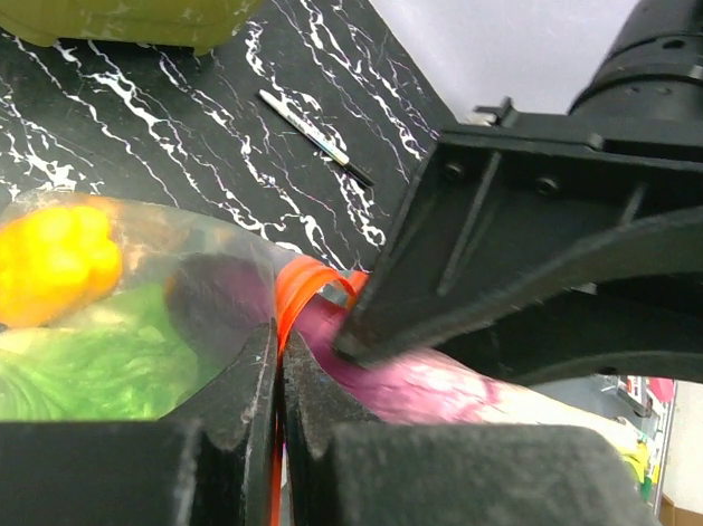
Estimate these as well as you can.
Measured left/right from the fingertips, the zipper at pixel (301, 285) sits 6 mm right.
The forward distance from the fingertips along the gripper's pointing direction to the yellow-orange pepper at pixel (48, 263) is 90 mm.
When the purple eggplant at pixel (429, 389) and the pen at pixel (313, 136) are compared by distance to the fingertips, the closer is the purple eggplant.
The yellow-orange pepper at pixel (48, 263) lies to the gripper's left.
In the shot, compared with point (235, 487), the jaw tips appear higher.
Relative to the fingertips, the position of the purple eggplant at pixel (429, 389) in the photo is lower.
